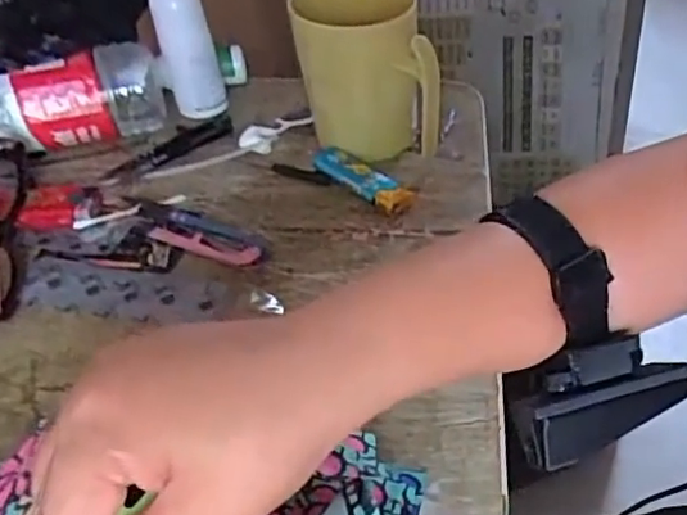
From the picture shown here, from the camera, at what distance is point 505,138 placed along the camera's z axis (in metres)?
1.526

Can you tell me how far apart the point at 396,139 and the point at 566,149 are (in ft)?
3.595

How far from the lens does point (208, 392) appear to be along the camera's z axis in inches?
9.57

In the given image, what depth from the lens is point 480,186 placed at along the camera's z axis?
54.5cm

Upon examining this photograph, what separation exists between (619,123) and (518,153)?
0.382 m

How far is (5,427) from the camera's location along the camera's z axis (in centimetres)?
42.7

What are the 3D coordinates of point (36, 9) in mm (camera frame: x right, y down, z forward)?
(-195, -162, 573)

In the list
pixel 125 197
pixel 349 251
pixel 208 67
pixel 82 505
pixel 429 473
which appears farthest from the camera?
pixel 208 67

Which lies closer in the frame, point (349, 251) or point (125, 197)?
point (349, 251)

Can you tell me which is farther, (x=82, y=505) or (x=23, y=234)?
(x=23, y=234)

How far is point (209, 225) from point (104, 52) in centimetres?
16.9

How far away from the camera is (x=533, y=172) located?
5.117ft

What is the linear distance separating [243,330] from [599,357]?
13.2 cm

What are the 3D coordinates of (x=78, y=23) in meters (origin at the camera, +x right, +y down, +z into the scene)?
(-0.175, -0.160, 0.590)

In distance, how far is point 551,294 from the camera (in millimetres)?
278

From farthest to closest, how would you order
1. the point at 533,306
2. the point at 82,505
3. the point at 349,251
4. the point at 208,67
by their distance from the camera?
the point at 208,67 > the point at 349,251 > the point at 533,306 > the point at 82,505

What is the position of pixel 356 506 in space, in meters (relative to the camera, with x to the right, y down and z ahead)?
(0.005, 0.079, 0.243)

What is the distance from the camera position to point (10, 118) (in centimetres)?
57.6

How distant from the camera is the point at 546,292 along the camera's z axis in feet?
0.911

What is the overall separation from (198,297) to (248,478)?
0.813ft

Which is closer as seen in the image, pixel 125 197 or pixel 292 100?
pixel 125 197

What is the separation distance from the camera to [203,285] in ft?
1.594

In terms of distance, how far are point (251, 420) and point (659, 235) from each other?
0.185 metres
